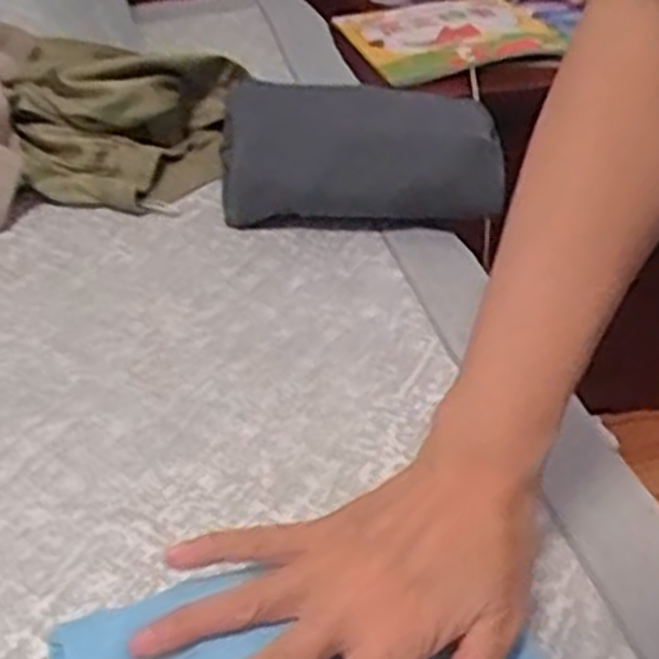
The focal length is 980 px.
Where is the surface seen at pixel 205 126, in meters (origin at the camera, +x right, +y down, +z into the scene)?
(-0.104, -0.170, 0.830)

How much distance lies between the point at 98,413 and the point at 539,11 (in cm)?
79.7

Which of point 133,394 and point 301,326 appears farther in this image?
point 301,326

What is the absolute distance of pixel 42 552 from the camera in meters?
0.486

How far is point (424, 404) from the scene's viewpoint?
22.78 inches

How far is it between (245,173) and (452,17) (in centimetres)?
48.2

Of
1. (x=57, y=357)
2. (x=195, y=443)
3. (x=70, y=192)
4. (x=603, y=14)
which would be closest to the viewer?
(x=603, y=14)

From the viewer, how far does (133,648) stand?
15.68 inches

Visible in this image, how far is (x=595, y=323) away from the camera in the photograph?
40.6cm

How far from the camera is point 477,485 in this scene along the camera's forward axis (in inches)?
16.11

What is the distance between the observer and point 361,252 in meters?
0.713

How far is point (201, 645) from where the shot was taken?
40.2 centimetres

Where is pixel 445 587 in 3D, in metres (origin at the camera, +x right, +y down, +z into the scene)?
(0.047, 0.105, 0.393)

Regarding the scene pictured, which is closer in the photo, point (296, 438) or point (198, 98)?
point (296, 438)

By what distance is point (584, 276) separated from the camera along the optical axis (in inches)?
15.91

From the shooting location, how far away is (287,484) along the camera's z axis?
0.524 meters

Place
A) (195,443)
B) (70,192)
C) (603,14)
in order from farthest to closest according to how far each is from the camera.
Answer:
(70,192) > (195,443) > (603,14)

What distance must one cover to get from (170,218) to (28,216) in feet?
0.359

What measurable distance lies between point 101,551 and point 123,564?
0.016m

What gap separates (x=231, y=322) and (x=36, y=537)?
20.4cm

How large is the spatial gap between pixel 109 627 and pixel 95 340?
25.0cm

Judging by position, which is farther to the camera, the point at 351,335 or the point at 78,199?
the point at 78,199

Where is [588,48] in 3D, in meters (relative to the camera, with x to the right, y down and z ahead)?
(0.105, -0.114, 0.401)
